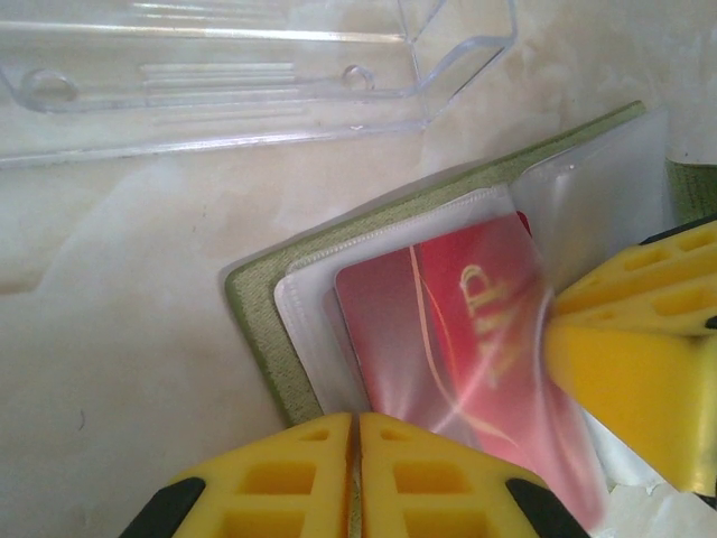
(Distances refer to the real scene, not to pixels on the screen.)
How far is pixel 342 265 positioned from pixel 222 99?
0.04 metres

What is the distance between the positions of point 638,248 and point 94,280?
0.13 metres

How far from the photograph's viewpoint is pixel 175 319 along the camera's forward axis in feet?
0.27

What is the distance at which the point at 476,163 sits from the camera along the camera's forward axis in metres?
0.12

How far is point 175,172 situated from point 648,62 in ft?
0.58

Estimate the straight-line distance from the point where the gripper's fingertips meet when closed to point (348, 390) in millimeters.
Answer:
9

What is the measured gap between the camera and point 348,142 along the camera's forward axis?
10.2 centimetres

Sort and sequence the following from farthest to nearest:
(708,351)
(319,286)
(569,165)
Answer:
(569,165), (319,286), (708,351)

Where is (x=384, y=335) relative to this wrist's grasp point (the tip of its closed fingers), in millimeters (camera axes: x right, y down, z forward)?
(7, -20, 3)

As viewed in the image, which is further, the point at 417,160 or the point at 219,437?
the point at 417,160

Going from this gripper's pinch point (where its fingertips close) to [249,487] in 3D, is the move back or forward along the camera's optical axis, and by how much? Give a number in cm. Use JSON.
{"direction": "back", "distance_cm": 2.6}

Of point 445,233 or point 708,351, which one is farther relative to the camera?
point 445,233

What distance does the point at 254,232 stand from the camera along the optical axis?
91 millimetres

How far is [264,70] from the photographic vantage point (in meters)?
0.09

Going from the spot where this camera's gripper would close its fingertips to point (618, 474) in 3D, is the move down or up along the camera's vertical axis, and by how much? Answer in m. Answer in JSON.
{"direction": "down", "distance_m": 0.027}

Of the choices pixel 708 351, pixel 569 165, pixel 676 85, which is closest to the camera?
pixel 708 351

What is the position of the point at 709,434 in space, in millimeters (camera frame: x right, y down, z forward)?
(63, 28, 77)

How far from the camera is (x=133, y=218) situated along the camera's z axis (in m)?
0.08

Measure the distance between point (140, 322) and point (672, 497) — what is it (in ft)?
0.59

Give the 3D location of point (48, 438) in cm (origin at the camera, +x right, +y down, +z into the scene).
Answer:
(-5.0, 2.7, 7.2)

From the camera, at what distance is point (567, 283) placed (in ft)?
0.41

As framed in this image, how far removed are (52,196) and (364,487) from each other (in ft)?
0.23

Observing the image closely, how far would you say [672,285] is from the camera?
9.5cm

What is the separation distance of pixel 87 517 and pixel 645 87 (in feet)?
0.68

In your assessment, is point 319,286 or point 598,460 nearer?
point 319,286

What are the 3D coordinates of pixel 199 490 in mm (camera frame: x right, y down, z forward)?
(-21, 30, 61)

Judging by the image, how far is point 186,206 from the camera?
85 millimetres
